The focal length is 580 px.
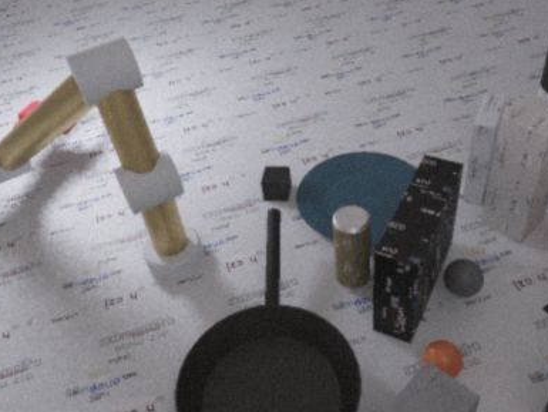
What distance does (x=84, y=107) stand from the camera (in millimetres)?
823

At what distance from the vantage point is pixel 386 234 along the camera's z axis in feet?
2.429

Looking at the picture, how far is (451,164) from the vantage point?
819 mm

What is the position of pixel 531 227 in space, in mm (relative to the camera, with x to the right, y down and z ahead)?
(408, 34, 918)

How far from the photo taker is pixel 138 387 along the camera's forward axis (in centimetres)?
81.7

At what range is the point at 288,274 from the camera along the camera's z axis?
0.929 metres

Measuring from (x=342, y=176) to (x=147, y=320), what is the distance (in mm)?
430

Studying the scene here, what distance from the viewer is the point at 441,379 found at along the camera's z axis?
60.8 cm

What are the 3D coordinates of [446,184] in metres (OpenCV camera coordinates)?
(0.235, -0.029, 0.792)

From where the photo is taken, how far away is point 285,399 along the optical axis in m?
0.775

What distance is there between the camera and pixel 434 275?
0.853m
